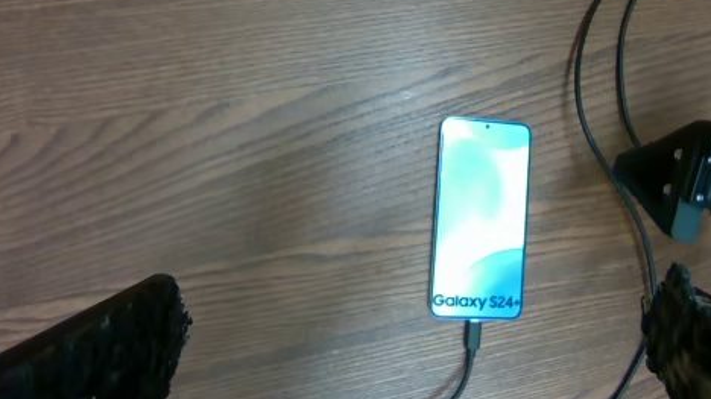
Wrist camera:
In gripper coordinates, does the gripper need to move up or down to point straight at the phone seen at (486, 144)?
down
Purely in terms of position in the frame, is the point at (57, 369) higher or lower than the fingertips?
lower
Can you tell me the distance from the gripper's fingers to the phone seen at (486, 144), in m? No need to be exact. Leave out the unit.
0.31
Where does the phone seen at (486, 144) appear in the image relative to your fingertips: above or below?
above
